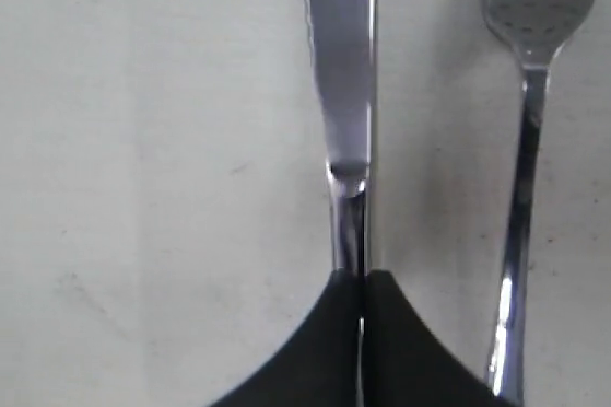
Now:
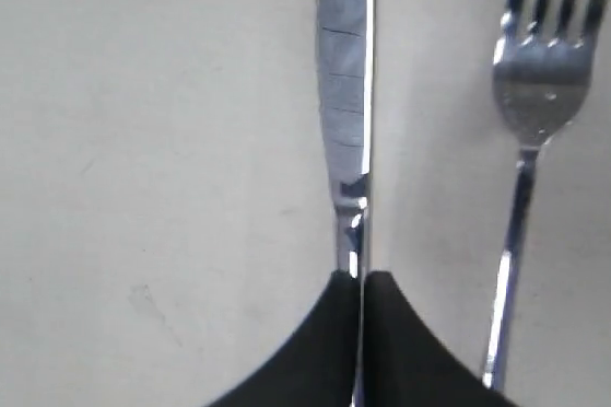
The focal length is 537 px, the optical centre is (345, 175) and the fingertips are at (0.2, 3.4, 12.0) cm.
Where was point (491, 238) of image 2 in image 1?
[494, 181]
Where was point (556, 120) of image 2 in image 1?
[562, 30]
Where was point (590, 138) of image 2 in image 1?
[601, 48]
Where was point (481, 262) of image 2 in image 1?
[484, 208]
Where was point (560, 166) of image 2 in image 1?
[570, 86]
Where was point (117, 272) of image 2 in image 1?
[37, 262]
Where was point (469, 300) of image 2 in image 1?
[473, 255]
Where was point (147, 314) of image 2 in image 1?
[82, 308]
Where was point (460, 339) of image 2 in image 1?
[465, 304]
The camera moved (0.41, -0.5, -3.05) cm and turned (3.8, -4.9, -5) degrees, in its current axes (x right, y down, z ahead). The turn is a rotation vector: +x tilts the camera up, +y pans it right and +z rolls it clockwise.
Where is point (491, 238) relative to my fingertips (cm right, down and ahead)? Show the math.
In image 1: (494, 181)
Lens distortion: small
Without the rotation = (494, 181) rotated by (-3.8, 4.9, 5) degrees = (543, 233)
Parallax in x = 543 − 491 = 52 px
Pixels from centre = 543 − 345 = 198 px
Depth = (focal length × move right − pixels from centre × move ahead) ÷ parallax = (537 × 0.41 − 198 × (-3.05)) ÷ 52 = (220.17 − (-603.9)) ÷ 52 = 824.07 ÷ 52 = 15.8 cm
Right of the camera = (x − centre x) × depth ÷ focal length = (491 − 345) × 15.8 ÷ 537 = 4.3 cm
Down from the camera = (y − centre y) × depth ÷ focal length = (238 − 175) × 15.8 ÷ 537 = 1.9 cm
Offset = (right, down, depth) − fingertips = (4.3, 1.9, 15.8) − (0.2, 3.4, 12.0) = (4.1, -1.5, 3.8) cm
If I closed now, would that point be between the fingertips? no
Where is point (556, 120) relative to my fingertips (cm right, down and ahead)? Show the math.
In image 1: (562, 30)
Lens distortion: small
Without the rotation = (562, 30) rotated by (-3.8, 4.9, 5) degrees = (625, 84)
Parallax in x = 625 − 556 = 69 px
Pixels from centre = 625 − 345 = 280 px
Depth = (focal length × move right − pixels from centre × move ahead) ÷ parallax = (537 × 0.41 − 280 × (-3.05)) ÷ 69 = (220.17 − (-854)) ÷ 69 = 1074.17 ÷ 69 = 15.6 cm
Right of the camera = (x − centre x) × depth ÷ focal length = (556 − 345) × 15.6 ÷ 537 = 6.1 cm
Down from the camera = (y − centre y) × depth ÷ focal length = (120 − 175) × 15.6 ÷ 537 = -1.6 cm
Offset = (right, down, depth) − fingertips = (6.1, -1.6, 15.6) − (0.2, 3.4, 12.0) = (5.9, -5.0, 3.6) cm
If I closed now, would that point be between the fingertips? no
